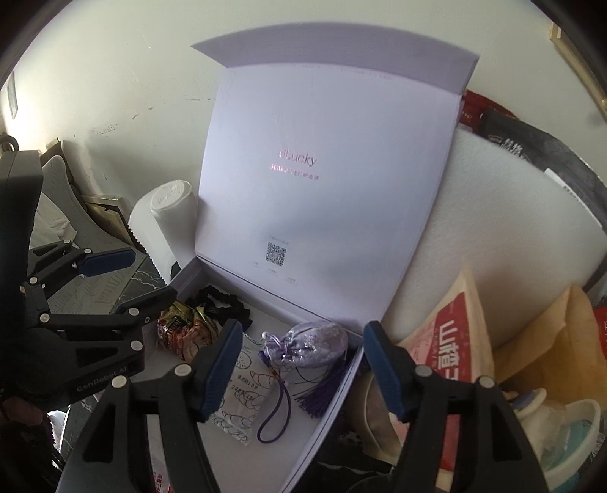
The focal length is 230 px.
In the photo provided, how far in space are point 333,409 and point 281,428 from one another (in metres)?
0.065

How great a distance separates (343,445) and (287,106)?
0.334 m

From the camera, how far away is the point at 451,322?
12.0 cm

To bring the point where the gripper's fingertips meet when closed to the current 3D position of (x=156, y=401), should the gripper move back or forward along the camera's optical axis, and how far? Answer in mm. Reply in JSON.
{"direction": "back", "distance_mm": 71}

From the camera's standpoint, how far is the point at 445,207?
14.5 centimetres

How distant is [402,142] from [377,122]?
0.024m

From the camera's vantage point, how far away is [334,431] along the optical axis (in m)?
0.201

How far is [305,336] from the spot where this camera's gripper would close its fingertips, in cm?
7.7

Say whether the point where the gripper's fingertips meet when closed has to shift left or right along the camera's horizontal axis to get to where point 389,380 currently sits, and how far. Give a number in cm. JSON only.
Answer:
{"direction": "right", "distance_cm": 3.3}

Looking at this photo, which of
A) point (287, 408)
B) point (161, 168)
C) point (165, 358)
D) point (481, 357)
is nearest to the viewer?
point (481, 357)

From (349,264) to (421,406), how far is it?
143mm

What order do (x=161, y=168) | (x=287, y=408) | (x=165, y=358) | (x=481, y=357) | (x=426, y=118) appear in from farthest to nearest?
(x=161, y=168) > (x=165, y=358) > (x=287, y=408) > (x=426, y=118) > (x=481, y=357)

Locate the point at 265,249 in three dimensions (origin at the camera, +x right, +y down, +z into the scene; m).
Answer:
(-0.035, -0.013, 0.222)

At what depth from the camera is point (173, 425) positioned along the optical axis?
47 millimetres

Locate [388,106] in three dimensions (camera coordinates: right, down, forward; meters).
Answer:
(0.064, -0.116, 0.136)

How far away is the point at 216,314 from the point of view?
0.266 meters

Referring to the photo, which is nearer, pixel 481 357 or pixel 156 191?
pixel 481 357

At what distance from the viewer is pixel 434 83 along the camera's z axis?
0.112 meters

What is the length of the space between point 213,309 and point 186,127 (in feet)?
1.257

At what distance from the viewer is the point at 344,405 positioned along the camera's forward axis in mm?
220

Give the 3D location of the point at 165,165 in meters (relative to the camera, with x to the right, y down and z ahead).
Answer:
(-0.342, -0.242, 0.475)

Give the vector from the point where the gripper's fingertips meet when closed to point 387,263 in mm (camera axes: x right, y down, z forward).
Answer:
(67, -36, 49)

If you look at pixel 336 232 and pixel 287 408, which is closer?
pixel 336 232

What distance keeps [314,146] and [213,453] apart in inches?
12.44

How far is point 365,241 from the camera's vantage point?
7.08 inches

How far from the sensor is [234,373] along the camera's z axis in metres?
0.191
